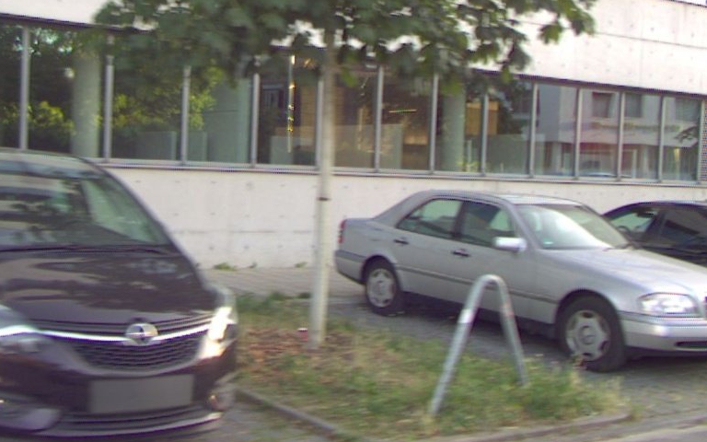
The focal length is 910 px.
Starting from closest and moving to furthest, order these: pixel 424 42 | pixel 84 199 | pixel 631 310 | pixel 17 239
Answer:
pixel 17 239
pixel 84 199
pixel 424 42
pixel 631 310

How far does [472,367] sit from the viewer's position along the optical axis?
719 centimetres

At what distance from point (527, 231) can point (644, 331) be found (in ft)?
4.54

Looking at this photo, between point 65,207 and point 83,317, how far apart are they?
2596 mm

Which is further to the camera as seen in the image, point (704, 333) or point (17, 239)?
point (704, 333)

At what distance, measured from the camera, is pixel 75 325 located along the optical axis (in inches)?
172

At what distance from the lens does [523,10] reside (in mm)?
6852

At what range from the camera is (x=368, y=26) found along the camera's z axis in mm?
7593

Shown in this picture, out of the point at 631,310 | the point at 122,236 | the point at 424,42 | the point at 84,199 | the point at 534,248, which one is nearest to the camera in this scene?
the point at 122,236

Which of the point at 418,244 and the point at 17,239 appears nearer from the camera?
the point at 17,239

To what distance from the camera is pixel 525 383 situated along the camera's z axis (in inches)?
267

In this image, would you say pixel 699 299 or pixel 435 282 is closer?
pixel 699 299

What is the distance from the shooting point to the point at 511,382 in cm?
683

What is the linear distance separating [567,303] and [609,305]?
1.54ft

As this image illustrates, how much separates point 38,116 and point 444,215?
25.1 meters

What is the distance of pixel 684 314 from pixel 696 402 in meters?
0.89

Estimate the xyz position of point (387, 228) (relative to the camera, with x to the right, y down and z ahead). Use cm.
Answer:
(34, 8, 1040)

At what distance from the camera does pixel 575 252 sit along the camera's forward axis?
874 centimetres

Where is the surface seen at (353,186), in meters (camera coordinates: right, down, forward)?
(-0.04, -0.54, 14.92)

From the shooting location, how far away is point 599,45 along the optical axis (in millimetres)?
18510

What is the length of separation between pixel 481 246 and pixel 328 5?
299cm

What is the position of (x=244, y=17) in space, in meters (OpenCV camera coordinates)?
(-0.86, -1.55, 7.11)

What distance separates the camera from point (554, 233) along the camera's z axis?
9.21 meters
